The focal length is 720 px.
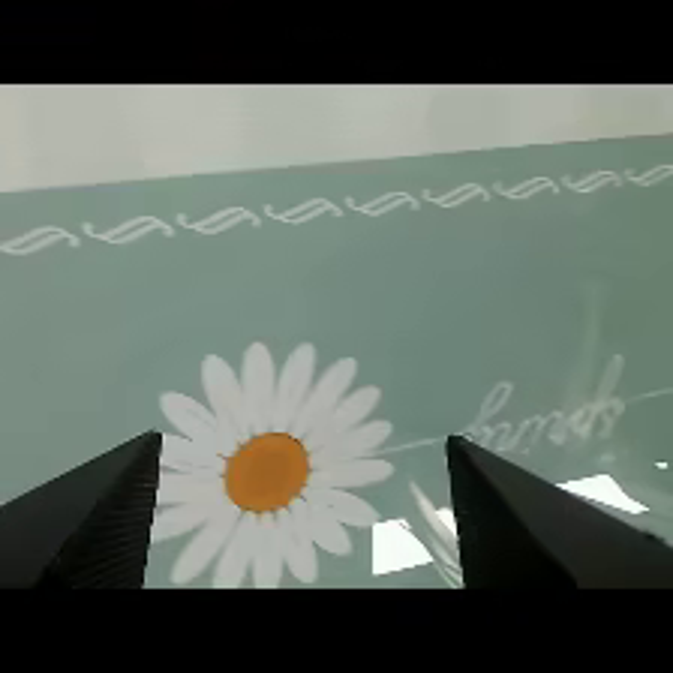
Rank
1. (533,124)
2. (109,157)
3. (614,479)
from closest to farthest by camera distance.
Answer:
(109,157), (533,124), (614,479)

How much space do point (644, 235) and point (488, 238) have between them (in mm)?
87

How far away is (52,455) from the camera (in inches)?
10.99

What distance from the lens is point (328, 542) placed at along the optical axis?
1.081 feet

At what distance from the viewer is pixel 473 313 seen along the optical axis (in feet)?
1.08

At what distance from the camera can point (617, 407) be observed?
37.1 cm

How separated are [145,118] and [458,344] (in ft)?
0.54

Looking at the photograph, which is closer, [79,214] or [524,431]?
[79,214]

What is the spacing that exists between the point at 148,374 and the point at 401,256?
0.12 metres

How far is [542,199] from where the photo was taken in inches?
12.85

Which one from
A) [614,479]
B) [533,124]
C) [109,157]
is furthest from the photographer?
[614,479]

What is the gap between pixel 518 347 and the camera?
1.121ft

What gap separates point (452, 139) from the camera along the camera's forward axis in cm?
30.5

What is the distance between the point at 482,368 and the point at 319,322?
8.5 centimetres

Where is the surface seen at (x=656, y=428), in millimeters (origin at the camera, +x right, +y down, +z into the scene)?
(182, 42, 383)

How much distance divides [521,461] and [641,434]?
0.07m

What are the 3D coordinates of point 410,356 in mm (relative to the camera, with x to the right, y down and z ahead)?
(43, 3, 323)

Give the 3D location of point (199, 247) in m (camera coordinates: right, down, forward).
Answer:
(-0.044, -0.039, 0.281)

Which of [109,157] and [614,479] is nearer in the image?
[109,157]

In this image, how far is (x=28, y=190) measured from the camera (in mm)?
257

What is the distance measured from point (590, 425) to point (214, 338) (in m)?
0.20

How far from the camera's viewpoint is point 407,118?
29.7cm
